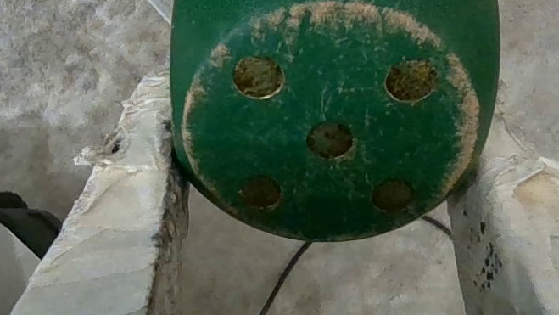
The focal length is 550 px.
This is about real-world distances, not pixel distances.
[request] How far do you reckon point 351,278 is from point 408,248? Answer in a sentence.
[reply] The distance from point 351,278 to point 408,248 is 7.4 cm.
[request] How far do you reckon point 325,282 is from point 280,293? Answer in a sentence.
[reply] The distance from point 325,282 to point 280,293 is 5.3 cm.
[request] How far do you reckon point 417,300 is from point 108,28? Answer in a sentence.
[reply] The distance from point 417,300 to point 108,28 is 48.7 cm.
[request] So how far away from us is point 511,36 in this picture? Answer in a sentence.
[reply] The camera is separated from point 511,36 by 64.4 cm.
[request] I want to know how far point 280,293 is from the camera. Answer in a sentence.
[reply] The camera's distance to point 280,293 comes out to 63.4 cm.
[request] Tell me if point 408,248 is nearer to the camera than 200 cm.
[reply] yes
[request] i need the depth for point 108,28
Answer in a sentence.
[reply] Seen from the camera, point 108,28 lies at a depth of 64.4 cm.
